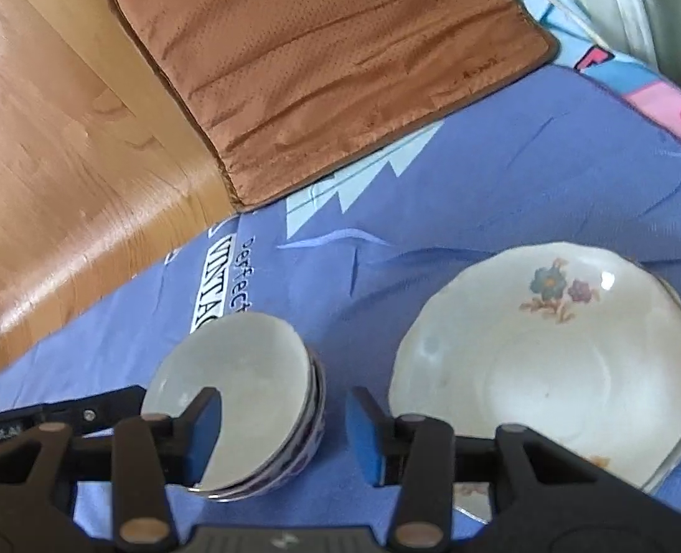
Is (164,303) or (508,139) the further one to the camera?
(164,303)

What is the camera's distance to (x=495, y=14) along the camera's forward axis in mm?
408

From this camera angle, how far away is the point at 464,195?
284 mm

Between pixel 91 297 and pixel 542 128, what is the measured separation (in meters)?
0.537

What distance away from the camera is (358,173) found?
380 mm

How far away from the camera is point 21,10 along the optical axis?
0.336 meters

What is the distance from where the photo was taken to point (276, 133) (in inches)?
18.20

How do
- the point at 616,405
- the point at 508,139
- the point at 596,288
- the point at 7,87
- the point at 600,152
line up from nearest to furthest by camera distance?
the point at 616,405, the point at 596,288, the point at 600,152, the point at 508,139, the point at 7,87

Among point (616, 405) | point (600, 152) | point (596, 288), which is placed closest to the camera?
point (616, 405)

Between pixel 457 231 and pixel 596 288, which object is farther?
pixel 457 231

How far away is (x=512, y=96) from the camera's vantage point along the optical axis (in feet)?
1.115

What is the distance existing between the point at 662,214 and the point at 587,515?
0.663ft

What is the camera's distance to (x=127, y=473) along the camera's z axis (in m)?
0.071

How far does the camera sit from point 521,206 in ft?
0.820

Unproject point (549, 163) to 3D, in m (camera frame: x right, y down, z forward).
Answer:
(0.131, -0.070, 0.262)

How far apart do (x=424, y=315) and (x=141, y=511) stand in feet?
0.467

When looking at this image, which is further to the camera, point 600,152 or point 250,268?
point 250,268

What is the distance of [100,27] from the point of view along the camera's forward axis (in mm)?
374

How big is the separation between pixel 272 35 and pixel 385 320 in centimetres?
30.9

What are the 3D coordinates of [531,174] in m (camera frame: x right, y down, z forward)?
(0.118, -0.062, 0.264)

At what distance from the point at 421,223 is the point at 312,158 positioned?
177mm

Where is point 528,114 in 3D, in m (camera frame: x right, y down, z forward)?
(0.142, -0.119, 0.310)

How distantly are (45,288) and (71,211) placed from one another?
0.141m
